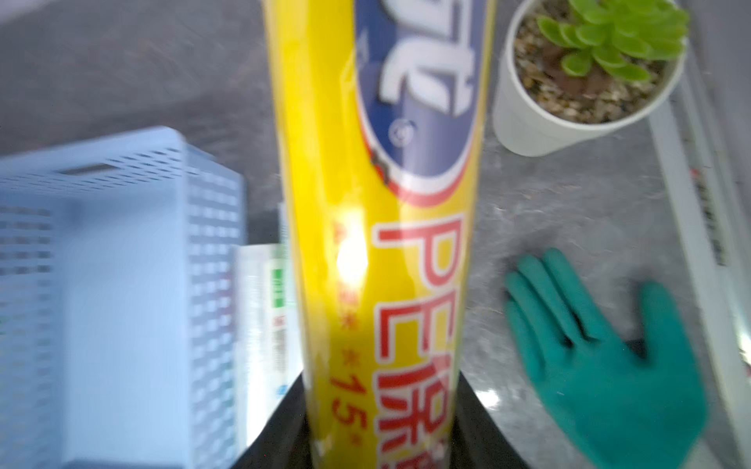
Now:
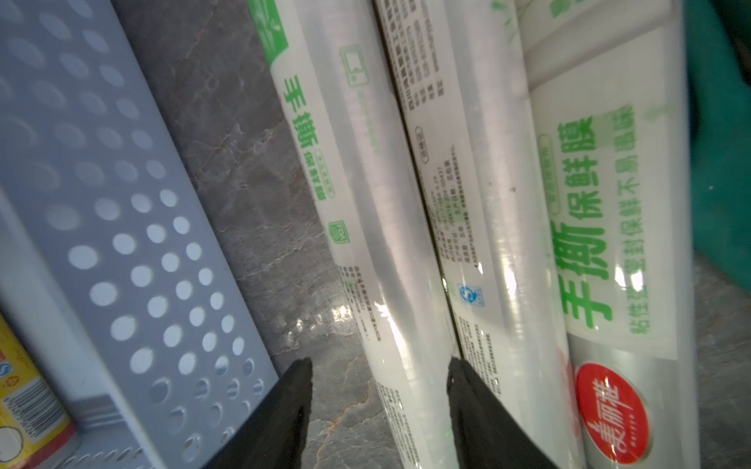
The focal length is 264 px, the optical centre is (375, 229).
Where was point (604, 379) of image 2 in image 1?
out of view
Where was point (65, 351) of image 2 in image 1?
[128, 425]
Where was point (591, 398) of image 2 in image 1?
out of view
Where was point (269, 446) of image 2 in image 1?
on the gripper
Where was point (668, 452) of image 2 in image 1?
out of view
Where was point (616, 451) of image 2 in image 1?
out of view
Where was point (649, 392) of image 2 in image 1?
out of view
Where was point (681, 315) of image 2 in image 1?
out of view
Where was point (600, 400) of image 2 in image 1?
out of view
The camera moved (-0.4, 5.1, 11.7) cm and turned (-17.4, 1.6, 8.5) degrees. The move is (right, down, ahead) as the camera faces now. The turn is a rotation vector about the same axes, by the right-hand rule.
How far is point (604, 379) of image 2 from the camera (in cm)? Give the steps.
Match in image 1: out of view, so can't triangulate
Depth: about 11.5 cm
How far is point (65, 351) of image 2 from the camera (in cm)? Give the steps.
Match in image 1: (128, 425)
Lens distortion: small, but non-square pixels can throw off triangulation
Depth: about 20.4 cm
